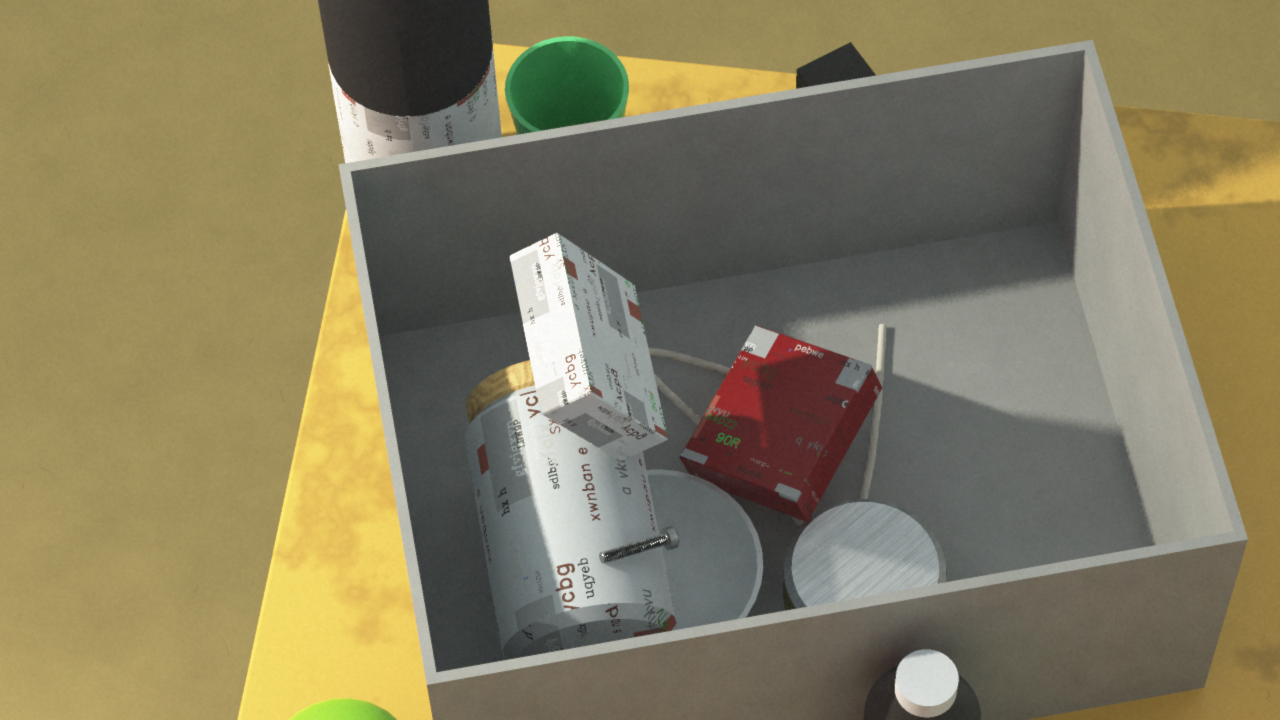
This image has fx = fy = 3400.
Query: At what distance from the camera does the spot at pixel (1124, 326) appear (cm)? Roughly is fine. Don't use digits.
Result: One hundred eighty centimetres.
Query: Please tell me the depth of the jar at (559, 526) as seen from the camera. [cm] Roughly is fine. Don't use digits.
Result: One hundred seventy centimetres.
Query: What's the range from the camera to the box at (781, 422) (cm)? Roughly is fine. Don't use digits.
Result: One hundred eighty centimetres.
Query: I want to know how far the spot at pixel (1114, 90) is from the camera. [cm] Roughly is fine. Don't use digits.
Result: Two hundred seventy-four centimetres.
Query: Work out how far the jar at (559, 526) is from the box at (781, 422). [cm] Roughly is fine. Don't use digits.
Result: Sixteen centimetres.
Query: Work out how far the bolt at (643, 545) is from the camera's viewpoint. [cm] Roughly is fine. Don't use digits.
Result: One hundred sixty-nine centimetres.
